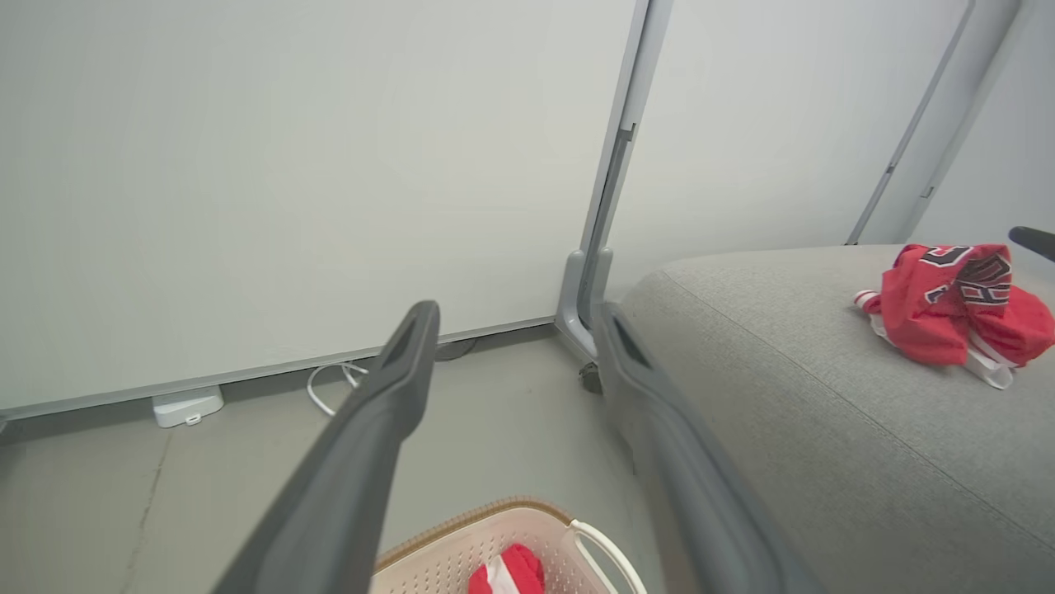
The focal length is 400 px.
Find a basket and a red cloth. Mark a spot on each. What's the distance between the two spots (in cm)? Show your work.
Basket: pixel (430, 566), depth ≈ 40.4 cm
Red cloth: pixel (950, 295), depth ≈ 40.4 cm
Gap in the image plane ≈ 61.0 cm
Depth gap = 40.4 - 40.4 = 0.0 cm
Distance = √(gap in the image plane² + depth gap²) = √(61.0² + 0.0²) = 61.0 cm
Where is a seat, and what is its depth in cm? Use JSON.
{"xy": [892, 456], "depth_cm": 33.8}
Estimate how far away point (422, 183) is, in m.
0.638
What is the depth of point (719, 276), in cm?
56.4
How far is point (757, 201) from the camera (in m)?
1.052
